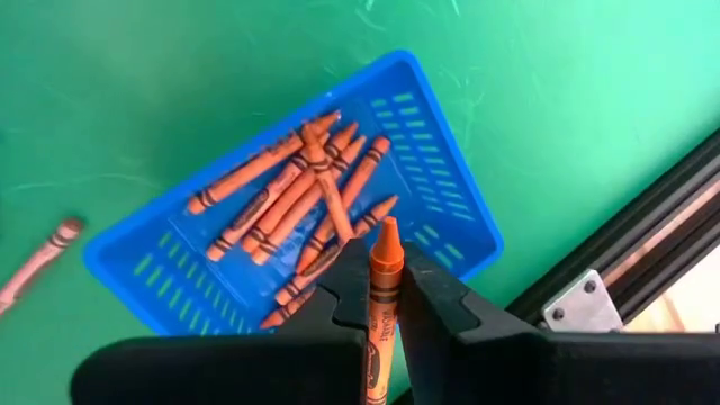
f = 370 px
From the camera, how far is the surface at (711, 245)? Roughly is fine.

Maybe 27cm.

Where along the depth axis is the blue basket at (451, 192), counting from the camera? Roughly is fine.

The camera is 19cm from the blue basket at (451, 192).

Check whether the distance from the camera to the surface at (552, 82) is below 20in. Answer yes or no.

Yes.

